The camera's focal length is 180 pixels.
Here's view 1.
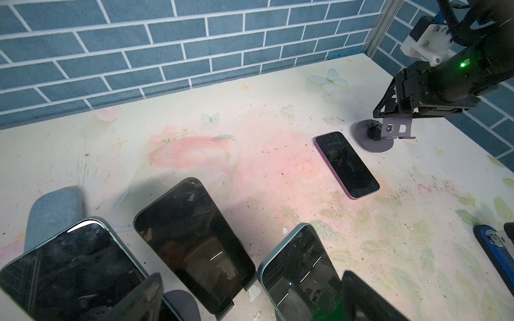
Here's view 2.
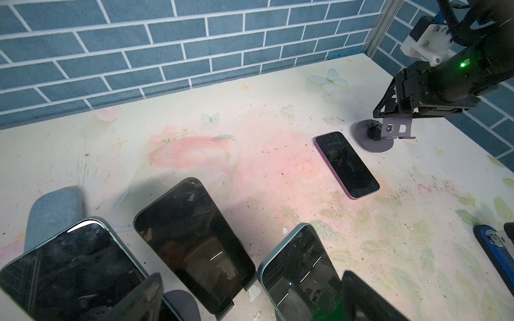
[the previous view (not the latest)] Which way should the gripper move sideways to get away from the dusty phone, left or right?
Left.
